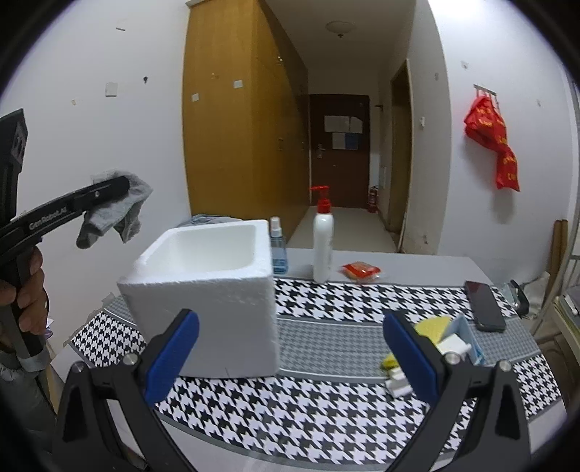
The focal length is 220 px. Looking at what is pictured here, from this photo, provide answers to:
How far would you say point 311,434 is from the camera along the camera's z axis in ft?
0.606

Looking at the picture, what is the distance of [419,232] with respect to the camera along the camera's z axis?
1635 millimetres

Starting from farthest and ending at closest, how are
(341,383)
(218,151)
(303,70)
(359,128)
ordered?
(359,128) → (303,70) → (218,151) → (341,383)

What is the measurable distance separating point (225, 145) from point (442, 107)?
152.2cm

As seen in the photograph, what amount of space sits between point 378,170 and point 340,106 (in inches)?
51.78

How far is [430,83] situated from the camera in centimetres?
105.2

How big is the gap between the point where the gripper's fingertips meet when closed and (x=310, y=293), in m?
0.321

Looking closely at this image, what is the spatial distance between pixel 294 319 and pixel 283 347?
2.65 inches

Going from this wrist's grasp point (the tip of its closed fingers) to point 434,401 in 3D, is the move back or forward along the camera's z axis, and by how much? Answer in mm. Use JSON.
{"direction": "back", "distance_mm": 78}

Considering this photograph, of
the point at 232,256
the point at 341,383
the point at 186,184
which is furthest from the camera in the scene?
the point at 186,184

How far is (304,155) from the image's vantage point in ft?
10.573

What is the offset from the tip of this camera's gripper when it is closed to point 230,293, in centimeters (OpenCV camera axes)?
(-5.8, 0.7, 7.3)

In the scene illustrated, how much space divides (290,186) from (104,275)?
2.105 metres

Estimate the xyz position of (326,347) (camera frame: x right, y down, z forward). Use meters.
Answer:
(0.055, 0.153, 0.312)

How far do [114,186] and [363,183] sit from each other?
3.954 metres

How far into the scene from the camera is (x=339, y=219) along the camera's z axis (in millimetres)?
3299

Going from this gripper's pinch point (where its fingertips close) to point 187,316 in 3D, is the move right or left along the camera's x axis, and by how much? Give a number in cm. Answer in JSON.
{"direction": "left", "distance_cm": 5.2}

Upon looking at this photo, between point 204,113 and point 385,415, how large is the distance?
179.3 centimetres

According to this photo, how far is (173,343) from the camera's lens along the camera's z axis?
8.0 centimetres

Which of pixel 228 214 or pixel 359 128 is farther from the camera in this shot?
pixel 359 128

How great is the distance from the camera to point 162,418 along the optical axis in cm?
18.3

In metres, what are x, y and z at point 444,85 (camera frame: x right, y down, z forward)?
(0.976, -1.023, 0.860)

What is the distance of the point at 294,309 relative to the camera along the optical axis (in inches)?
15.69

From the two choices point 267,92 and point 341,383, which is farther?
point 267,92

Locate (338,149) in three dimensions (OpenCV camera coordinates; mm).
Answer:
(823, -1693, 3533)

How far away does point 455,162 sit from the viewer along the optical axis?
100.2cm

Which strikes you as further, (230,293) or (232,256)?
(232,256)
